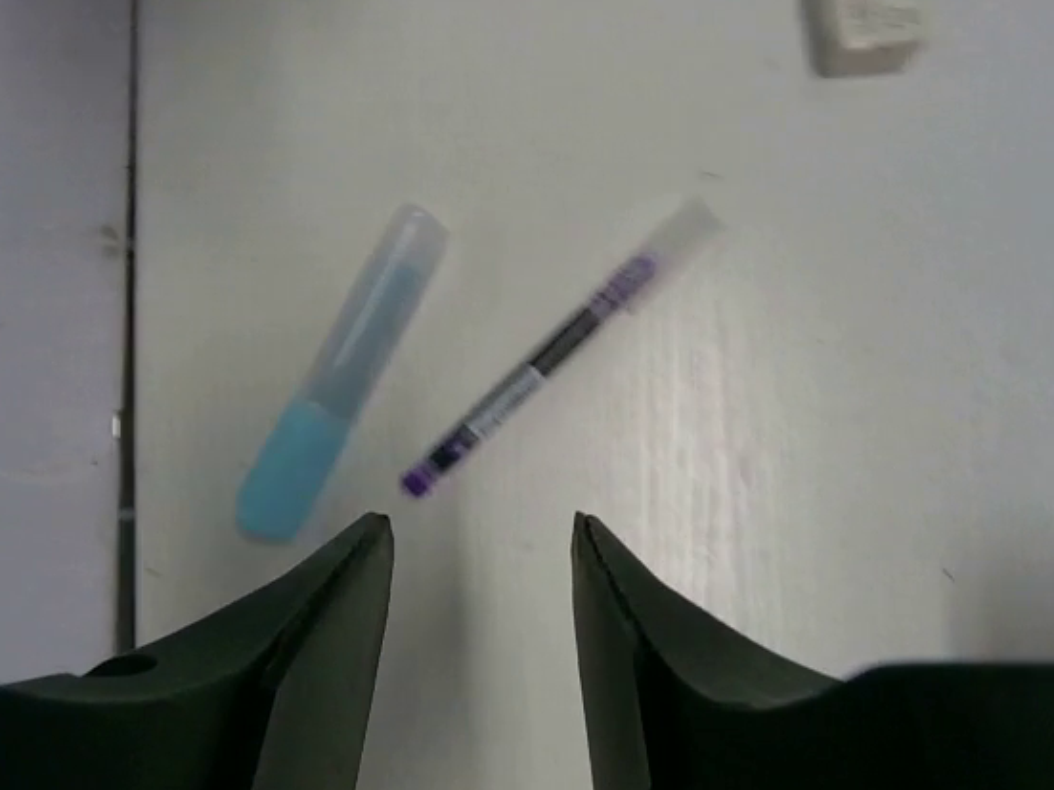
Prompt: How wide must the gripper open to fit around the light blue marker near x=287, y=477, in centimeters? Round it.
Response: 2 cm

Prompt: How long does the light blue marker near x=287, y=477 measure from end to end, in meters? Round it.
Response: 0.13 m

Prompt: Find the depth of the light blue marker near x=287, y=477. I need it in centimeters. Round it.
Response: 25 cm

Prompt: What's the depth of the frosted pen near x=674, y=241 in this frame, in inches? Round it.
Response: 10 in

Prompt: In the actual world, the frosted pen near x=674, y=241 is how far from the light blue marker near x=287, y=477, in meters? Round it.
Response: 0.16 m

